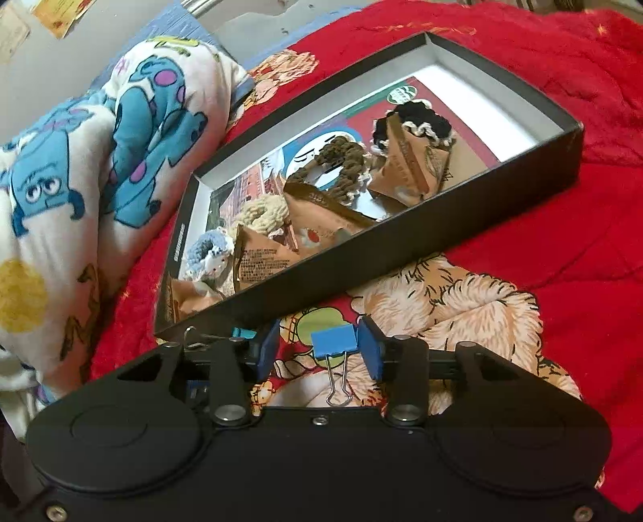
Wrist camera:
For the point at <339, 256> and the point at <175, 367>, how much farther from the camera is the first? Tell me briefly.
Looks like 0.080 meters.
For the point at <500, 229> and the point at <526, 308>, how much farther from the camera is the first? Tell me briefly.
Looks like 0.027 meters.
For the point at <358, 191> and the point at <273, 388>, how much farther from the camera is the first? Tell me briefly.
Looks like 0.039 meters.
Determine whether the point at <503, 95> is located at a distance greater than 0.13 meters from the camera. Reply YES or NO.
YES.
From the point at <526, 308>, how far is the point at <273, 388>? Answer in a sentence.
My estimate is 0.147 meters.
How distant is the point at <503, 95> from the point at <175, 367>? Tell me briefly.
~0.251 meters
